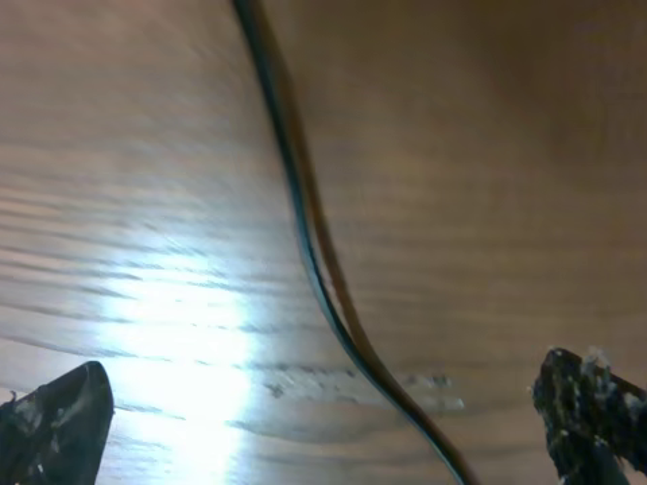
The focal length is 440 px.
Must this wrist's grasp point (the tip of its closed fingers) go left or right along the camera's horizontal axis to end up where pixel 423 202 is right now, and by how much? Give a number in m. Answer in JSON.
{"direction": "right", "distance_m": 0.039}

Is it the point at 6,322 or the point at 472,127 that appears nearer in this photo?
the point at 472,127

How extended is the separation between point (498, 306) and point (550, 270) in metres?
0.02

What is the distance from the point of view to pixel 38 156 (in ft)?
0.49

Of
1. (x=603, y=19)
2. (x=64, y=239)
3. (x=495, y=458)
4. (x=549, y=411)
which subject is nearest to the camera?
(x=549, y=411)

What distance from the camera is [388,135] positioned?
14.9cm

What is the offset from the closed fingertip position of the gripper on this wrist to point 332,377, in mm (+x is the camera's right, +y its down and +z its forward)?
(6, 22, 86)

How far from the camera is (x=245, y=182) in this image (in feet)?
0.50

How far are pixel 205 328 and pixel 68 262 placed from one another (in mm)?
57

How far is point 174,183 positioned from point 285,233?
0.04 meters

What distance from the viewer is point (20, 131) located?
0.15 meters

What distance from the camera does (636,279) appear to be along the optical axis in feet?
0.55

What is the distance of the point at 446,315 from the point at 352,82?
94 mm

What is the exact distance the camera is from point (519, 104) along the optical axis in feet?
0.48

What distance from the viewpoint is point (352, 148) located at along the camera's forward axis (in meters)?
0.15

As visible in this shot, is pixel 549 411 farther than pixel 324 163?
No

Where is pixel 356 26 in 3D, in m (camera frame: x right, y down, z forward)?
(0.010, -0.068, 0.137)

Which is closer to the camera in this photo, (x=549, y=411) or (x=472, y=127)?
(x=549, y=411)

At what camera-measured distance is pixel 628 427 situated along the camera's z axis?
0.220 feet

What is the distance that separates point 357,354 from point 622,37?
0.465ft

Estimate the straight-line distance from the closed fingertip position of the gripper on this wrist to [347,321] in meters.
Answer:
0.08

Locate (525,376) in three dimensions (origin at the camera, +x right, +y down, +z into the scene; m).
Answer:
(0.083, 0.055, 0.182)

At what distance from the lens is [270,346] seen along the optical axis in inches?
6.92

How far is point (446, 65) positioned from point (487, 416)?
0.14 metres

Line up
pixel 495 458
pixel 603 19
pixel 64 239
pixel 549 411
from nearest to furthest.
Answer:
pixel 549 411, pixel 603 19, pixel 64 239, pixel 495 458

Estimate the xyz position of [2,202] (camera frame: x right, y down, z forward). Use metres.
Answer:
(-0.117, -0.014, 0.154)

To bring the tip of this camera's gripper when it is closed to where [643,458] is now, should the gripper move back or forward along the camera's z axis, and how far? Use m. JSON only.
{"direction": "back", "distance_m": 0.032}
